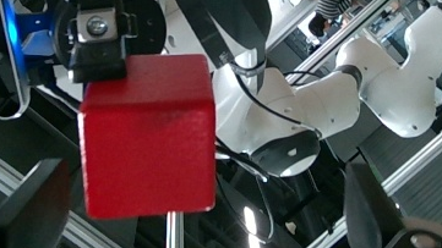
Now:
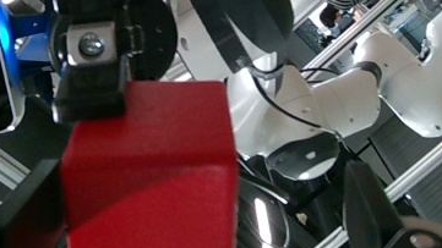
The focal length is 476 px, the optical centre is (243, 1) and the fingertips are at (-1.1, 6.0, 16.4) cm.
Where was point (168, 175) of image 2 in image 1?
[162, 118]
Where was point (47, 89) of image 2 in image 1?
[50, 79]
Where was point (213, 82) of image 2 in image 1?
[196, 55]
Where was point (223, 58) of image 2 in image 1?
[208, 55]
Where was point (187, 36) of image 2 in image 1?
[174, 34]
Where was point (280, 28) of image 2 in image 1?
[260, 27]
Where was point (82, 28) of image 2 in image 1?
[89, 13]
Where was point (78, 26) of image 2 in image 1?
[86, 11]
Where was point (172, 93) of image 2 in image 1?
[163, 62]
